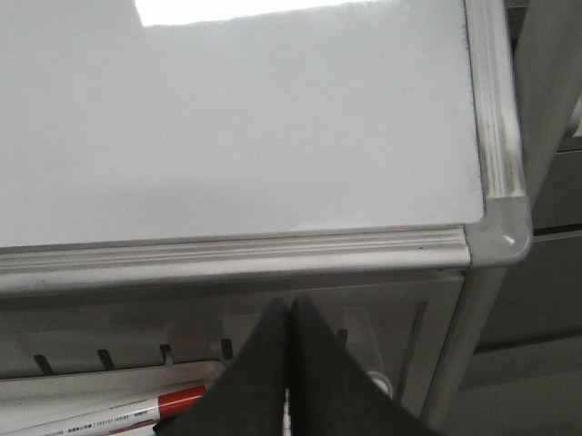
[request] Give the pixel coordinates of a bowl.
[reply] I can't find the bowl in this picture.
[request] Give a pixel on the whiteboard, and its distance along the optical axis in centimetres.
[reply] (237, 127), 19.7 centimeters
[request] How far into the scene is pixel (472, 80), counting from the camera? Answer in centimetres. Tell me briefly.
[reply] Depth: 20.5 centimeters.
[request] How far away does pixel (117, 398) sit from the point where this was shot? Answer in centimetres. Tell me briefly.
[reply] About 29.8 centimeters.
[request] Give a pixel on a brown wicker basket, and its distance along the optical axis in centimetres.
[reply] No brown wicker basket in view, so I can't say.
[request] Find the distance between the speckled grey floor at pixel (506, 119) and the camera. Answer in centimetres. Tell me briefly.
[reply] I can't see the speckled grey floor here.
